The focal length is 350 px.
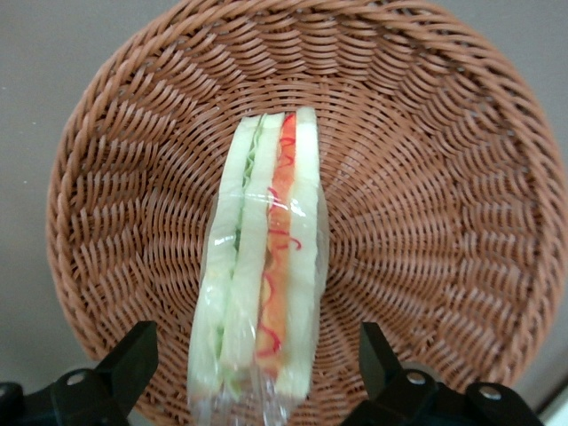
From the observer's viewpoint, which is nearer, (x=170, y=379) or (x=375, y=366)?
(x=375, y=366)

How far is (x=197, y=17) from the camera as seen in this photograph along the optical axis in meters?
0.168

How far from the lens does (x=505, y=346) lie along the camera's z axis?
0.199 m

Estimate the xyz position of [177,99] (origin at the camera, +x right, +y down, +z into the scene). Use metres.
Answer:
(-0.066, -0.071, 0.207)

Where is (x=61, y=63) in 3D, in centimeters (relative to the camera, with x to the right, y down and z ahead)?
(-15.3, -10.5, 23.3)

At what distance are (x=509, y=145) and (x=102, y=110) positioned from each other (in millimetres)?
215

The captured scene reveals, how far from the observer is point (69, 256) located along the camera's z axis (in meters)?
0.205

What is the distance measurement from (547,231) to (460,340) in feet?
0.287

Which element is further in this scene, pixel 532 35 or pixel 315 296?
pixel 532 35

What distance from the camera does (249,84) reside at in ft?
0.707

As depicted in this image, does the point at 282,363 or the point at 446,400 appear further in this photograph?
the point at 282,363

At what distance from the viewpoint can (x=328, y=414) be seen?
0.243 meters

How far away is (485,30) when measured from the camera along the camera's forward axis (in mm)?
213

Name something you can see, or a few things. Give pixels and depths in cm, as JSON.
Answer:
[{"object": "sandwich", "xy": [262, 284], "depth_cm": 14.1}, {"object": "basket floor", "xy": [426, 204], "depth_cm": 22.2}]

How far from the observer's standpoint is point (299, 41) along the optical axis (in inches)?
7.43

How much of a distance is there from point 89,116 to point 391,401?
0.629 ft

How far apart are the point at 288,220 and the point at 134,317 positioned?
0.149m

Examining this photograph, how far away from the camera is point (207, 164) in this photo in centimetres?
22.3
